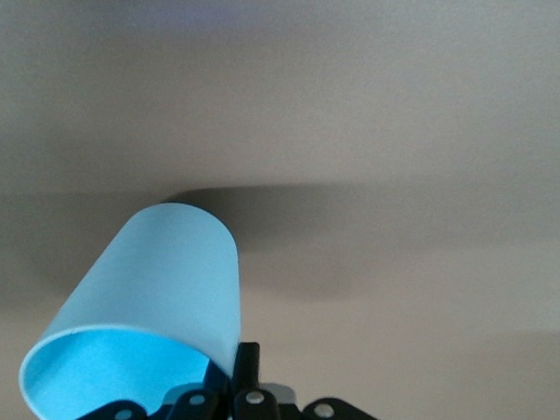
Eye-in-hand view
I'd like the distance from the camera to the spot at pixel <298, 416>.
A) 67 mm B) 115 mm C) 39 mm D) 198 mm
B)
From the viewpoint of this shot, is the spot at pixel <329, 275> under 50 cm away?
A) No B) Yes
B)
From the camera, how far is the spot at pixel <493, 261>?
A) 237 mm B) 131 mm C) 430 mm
A)
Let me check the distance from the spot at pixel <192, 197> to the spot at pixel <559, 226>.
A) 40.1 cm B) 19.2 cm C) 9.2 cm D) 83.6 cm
B)
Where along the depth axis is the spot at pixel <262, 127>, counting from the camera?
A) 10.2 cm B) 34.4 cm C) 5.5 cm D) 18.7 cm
D)
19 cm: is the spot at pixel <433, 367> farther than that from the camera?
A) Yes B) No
A)
